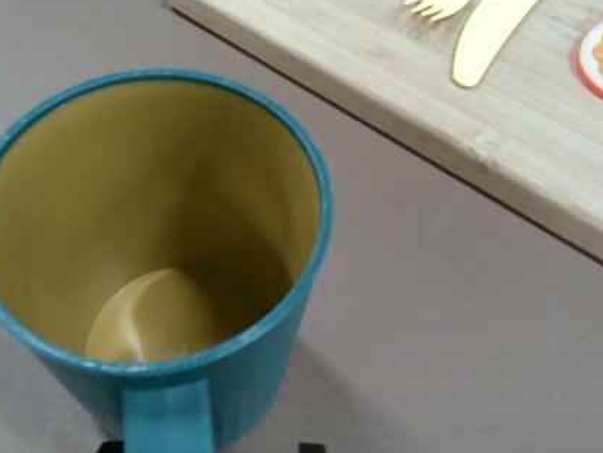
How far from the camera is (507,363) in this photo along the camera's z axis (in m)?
0.216

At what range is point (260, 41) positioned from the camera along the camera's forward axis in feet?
0.952

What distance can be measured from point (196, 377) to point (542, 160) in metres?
0.200

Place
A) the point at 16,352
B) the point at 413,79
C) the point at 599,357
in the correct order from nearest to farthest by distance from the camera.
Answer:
the point at 16,352
the point at 599,357
the point at 413,79

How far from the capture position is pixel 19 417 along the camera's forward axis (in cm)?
18.5

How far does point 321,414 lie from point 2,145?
13.5 cm

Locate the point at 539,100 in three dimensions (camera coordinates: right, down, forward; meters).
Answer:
(0.108, -0.057, 0.275)

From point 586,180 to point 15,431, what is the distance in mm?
245

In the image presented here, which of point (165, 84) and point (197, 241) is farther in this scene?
point (197, 241)

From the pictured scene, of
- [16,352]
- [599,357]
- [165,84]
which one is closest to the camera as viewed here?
[165,84]

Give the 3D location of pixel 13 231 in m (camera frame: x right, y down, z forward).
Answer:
(-0.071, 0.001, 0.134)

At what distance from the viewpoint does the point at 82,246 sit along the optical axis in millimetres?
170

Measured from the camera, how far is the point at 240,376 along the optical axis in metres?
0.119

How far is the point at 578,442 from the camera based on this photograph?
202 mm

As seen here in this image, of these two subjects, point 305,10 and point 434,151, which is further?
point 305,10

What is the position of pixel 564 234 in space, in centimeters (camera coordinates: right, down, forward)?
(11.0, 0.4, 24.9)

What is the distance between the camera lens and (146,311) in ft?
0.668

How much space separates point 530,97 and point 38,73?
0.781ft

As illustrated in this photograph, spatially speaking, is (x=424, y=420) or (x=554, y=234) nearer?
(x=424, y=420)

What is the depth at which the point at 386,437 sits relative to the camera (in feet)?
0.641

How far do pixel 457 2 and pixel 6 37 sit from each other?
9.27 inches

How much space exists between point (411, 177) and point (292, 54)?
0.084 m

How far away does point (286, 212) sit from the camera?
0.162 meters
